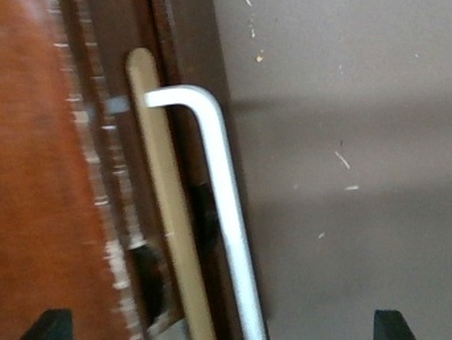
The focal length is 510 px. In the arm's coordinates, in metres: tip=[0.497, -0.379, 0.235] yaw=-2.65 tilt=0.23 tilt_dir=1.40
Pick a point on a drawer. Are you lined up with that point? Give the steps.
Drawer: at (176, 203)
Where the gripper would land: (286, 126)
Error right in the picture ≈ -0.039 m
Error up in the picture ≈ 0.005 m (measured parallel to the ground, though from here the point appears below the landing spot)
Picture right, in the arm's axes = (cos(yaw), sin(yaw)) = (cos(-2.65), sin(-2.65)) = (-0.882, -0.472)
Picture up, in the arm's axes = (-sin(yaw), cos(yaw)) = (0.472, -0.882)
Move = error right × picture right + error up × picture up = -0.039 × (-0.882, -0.472) + 0.005 × (0.472, -0.882) = (0.037, 0.014) m
New position = tip + move = (0.497, -0.379) + (0.037, 0.014) = (0.534, -0.365) m
Distance to move = √(0.037² + 0.014²) = 0.040 m
Lined up (within 0.02 m)? 0.040 ≥ 0.02, so no
